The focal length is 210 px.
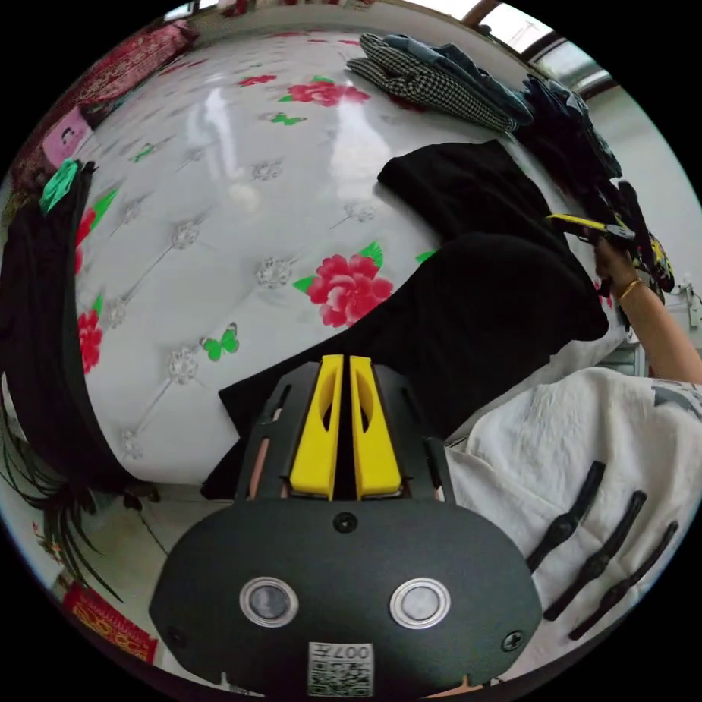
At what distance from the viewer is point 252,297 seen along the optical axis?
17.9cm

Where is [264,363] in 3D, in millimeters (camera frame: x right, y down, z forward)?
(-75, 10, 177)

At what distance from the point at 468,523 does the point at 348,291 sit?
18.9 cm

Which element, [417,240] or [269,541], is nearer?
[269,541]

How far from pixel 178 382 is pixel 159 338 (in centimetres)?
4.8

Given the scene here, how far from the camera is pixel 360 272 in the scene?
200mm

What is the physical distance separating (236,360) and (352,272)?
0.135 m

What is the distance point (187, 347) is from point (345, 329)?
0.149 metres

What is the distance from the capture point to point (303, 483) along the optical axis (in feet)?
0.193

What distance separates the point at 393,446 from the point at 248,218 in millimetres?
233

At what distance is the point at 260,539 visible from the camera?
0.125 ft

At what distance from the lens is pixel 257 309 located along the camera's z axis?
17.9 centimetres

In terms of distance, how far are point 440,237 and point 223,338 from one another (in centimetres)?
25.7

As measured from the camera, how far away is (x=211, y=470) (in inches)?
6.31

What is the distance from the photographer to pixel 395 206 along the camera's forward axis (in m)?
0.212

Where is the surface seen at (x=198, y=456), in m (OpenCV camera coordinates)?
(-0.146, 0.100, 0.158)

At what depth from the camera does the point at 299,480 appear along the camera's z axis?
2.35 inches

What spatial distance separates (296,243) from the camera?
18.8cm

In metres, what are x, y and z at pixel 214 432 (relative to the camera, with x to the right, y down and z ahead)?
(-0.124, 0.074, 0.163)

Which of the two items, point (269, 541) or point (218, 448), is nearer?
point (269, 541)
